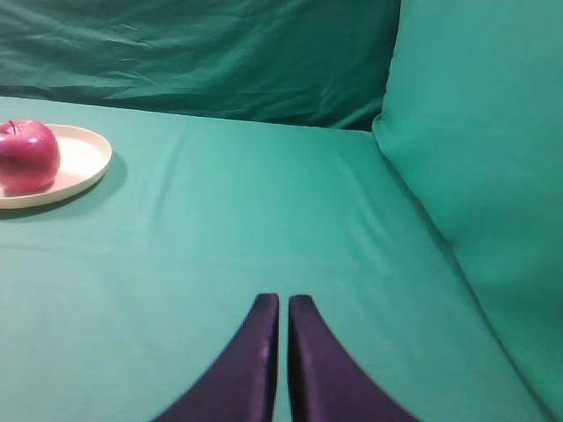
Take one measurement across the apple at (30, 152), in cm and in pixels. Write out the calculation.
True size ≈ 7.6 cm
Edge pixels: (30, 120), (30, 192)
Apparent size = 192 - 120 = 72 px
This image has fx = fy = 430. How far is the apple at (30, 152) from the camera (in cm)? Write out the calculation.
Depth = focal length × true size / apparent size = 430 × 7.6 / 72 = 45.4 cm
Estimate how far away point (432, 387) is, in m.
0.35
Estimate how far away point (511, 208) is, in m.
0.39
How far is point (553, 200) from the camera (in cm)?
34.4
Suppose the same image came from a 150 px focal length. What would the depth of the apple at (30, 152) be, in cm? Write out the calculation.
Depth = focal length × true size / apparent size = 150 × 7.6 / 72 = 15.8 cm
